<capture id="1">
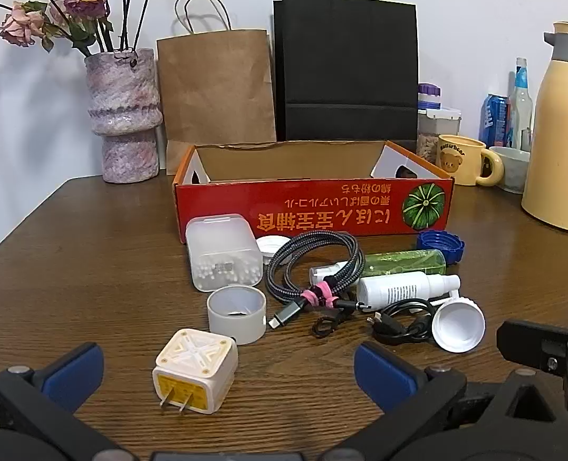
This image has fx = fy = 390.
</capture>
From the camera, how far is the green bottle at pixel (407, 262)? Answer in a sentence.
The green bottle at pixel (407, 262) has a depth from the camera of 353 millimeters.
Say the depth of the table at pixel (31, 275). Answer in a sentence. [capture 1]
The distance between the lens and the table at pixel (31, 275) is 372 millimeters.
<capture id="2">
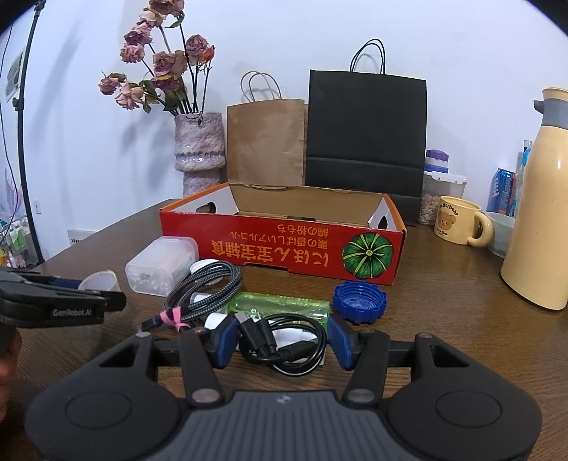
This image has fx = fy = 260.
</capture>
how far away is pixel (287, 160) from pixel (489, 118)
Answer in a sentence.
From pixel (489, 118) to pixel (287, 160) it is 572 millimeters.
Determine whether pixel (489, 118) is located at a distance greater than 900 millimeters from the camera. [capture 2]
Nope.
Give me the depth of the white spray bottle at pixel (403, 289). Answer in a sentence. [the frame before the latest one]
Relative to the camera, the white spray bottle at pixel (403, 289) sits at a depth of 319 millimeters.
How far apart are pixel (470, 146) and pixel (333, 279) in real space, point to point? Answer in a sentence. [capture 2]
The distance separating pixel (470, 146) and pixel (333, 279) is roughly 572 millimeters.
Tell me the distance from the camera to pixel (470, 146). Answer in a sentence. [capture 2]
Pixel (470, 146) has a depth from the camera of 526 millimeters.
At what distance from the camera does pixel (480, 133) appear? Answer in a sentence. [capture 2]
Relative to the camera, pixel (480, 133) sits at a depth of 500 millimeters.
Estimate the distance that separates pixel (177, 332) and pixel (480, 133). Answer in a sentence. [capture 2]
The Euclidean distance from pixel (177, 332) to pixel (480, 133) measures 787 millimeters.
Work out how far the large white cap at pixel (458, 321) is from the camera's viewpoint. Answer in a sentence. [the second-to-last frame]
The camera is separated from the large white cap at pixel (458, 321) by 278 millimeters.
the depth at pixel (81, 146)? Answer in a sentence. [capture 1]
The z-distance from the camera to pixel (81, 146) is 744 millimeters.
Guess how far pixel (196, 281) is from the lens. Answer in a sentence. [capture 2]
The scene depth at pixel (196, 281) is 288 millimeters.
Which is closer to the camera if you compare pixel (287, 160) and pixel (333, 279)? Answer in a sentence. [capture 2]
Of pixel (287, 160) and pixel (333, 279), the shallower in depth is pixel (333, 279).
